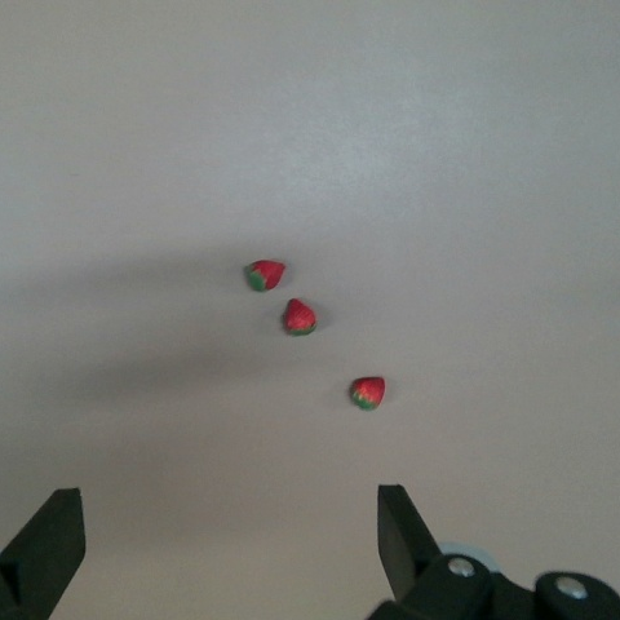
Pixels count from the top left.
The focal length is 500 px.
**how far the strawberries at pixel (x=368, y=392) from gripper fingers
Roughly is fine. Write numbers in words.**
thirty-seven centimetres

